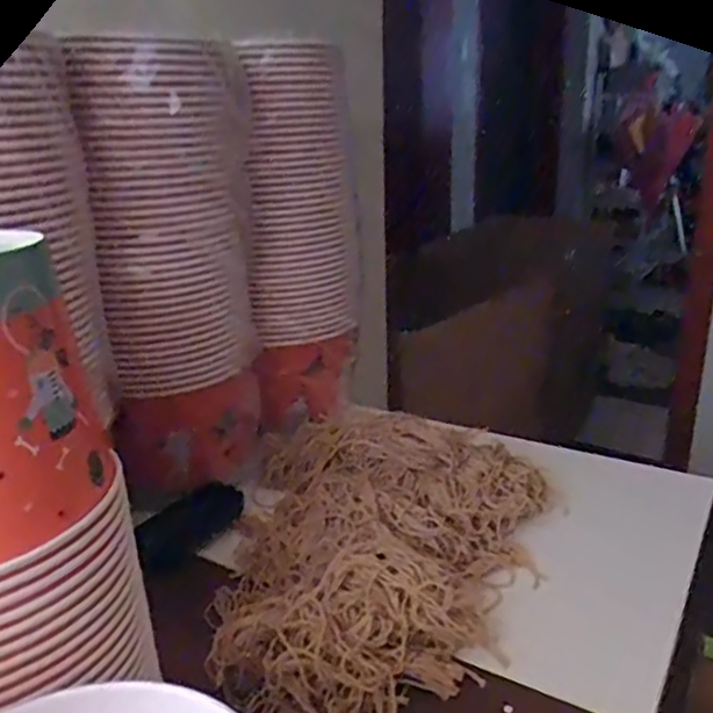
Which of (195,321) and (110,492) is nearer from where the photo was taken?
(110,492)

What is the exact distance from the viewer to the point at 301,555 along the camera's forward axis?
552 millimetres

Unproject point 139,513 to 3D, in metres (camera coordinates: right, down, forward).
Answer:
(-0.205, 0.149, 0.655)

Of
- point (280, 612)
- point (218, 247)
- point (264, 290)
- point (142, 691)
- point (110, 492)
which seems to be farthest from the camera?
point (264, 290)

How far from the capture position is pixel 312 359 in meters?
0.765

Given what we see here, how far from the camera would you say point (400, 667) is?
1.523 ft

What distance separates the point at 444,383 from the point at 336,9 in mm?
439

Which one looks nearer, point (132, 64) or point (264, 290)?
point (132, 64)

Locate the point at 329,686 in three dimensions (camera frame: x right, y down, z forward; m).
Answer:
(-0.017, 0.206, 0.431)

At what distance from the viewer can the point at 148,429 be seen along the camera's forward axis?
0.641 meters

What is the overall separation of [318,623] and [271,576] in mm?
112

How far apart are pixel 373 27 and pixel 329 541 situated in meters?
0.451

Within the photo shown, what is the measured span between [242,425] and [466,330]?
10.35 inches

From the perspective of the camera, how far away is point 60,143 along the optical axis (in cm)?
47.7

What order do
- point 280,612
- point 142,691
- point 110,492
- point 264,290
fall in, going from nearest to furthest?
point 142,691, point 110,492, point 280,612, point 264,290

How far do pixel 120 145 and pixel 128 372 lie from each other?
0.199 m

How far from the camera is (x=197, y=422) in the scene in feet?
2.161

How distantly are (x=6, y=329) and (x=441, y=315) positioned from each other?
528 millimetres

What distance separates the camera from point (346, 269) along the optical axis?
0.777m

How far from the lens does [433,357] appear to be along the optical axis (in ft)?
2.759

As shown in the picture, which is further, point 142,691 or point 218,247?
point 218,247

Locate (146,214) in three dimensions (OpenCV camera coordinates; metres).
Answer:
(-0.170, -0.116, 0.563)

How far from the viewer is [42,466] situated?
320 mm
